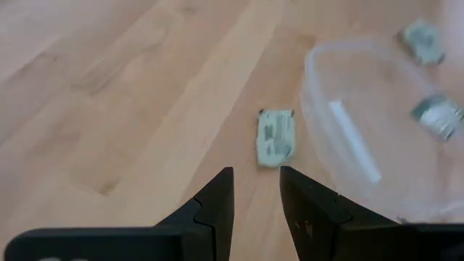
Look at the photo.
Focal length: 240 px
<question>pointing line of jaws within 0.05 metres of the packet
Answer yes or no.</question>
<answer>Yes</answer>
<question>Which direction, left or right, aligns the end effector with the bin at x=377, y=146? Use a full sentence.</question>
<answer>With the gripper as reference, the bin sits to the right.</answer>
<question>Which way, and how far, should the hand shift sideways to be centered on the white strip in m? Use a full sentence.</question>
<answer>Relative to the jaws, the side-to-side position of the white strip is 0.097 metres right.</answer>
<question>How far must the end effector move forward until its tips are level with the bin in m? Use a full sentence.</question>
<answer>Measured along the approach axis, the fingertips are short of the bin by 0.097 metres.</answer>
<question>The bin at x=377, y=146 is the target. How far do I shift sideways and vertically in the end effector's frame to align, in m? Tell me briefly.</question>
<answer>Move 0.118 metres right and 0.027 metres down.</answer>
